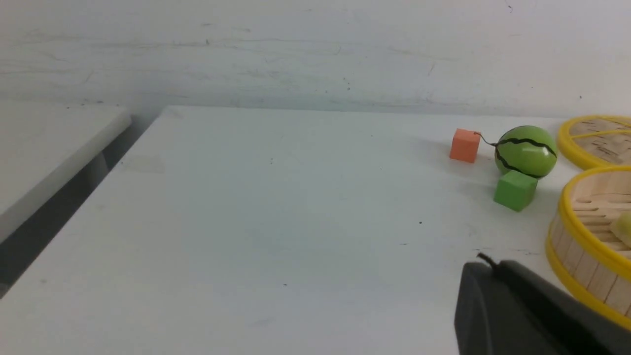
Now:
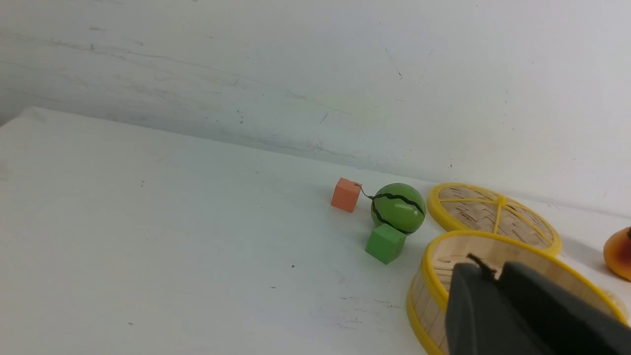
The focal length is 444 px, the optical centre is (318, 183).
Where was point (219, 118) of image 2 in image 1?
[327, 88]
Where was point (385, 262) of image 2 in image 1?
[517, 210]
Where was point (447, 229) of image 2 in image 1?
[584, 167]
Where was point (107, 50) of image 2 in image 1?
[220, 43]
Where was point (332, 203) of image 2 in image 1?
[451, 156]
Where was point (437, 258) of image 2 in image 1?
[575, 200]
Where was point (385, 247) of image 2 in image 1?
[515, 195]
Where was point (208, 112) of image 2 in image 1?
[317, 84]
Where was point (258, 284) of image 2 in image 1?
[389, 242]
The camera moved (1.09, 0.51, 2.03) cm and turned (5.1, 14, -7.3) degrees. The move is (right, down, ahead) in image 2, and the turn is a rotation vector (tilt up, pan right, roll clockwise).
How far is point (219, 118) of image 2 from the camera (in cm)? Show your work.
In image 1: (327, 88)
Lens distortion: small
Without the rotation = (327, 88) rotated by (-5.1, -14, 7.3) degrees = (227, 122)
Parallax in x = 227 - 219 = 8 px, too small to triangulate
Depth: about 79.3 cm
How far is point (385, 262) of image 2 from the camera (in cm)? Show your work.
In image 1: (517, 210)
Lens distortion: small
Without the rotation = (517, 210) rotated by (-5.1, -14, 7.3) degrees = (392, 264)
Parallax in x = 392 - 385 = 7 px, too small to triangulate
Depth: about 57.4 cm
